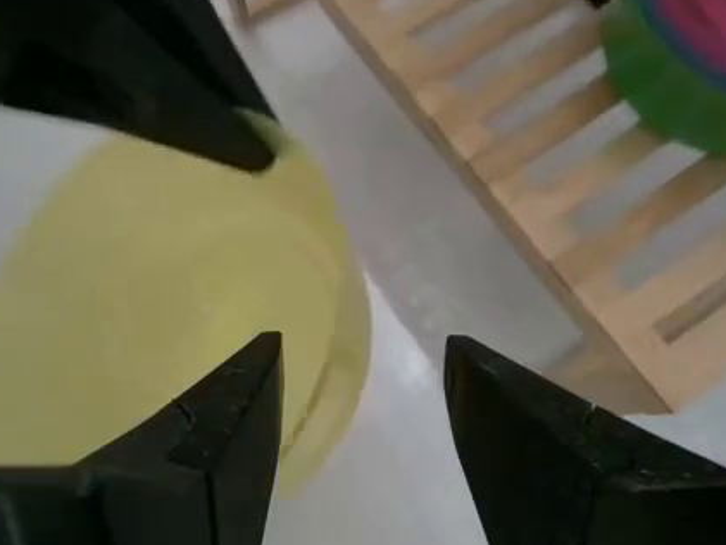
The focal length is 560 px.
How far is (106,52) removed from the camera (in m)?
0.119

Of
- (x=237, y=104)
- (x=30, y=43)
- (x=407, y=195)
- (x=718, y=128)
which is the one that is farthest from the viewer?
(x=407, y=195)

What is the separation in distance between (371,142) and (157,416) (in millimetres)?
403

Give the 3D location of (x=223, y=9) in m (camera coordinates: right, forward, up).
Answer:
(-0.127, 0.491, 0.238)

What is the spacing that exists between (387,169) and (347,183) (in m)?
0.033

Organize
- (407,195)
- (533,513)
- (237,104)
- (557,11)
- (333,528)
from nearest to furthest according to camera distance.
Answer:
(533,513), (237,104), (557,11), (333,528), (407,195)

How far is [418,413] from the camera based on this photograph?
38.6 centimetres

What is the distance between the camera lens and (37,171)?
437 mm

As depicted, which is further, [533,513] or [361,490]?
[361,490]

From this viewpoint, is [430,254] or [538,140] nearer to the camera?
[538,140]

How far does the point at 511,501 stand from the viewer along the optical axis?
0.079 m

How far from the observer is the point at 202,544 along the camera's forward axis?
5.5cm

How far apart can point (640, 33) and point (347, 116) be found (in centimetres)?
26.3

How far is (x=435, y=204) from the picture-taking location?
437 mm

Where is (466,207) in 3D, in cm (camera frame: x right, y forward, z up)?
(7.7, 43.6, 4.9)

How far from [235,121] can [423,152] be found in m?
0.325

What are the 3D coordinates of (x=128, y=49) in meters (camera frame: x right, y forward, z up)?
(-0.053, 0.121, 0.051)

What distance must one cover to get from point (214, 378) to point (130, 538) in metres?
0.045

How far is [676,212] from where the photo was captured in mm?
245

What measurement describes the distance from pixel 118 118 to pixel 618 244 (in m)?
0.198

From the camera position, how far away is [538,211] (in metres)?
0.246

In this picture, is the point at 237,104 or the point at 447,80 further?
the point at 447,80

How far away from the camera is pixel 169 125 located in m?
0.138
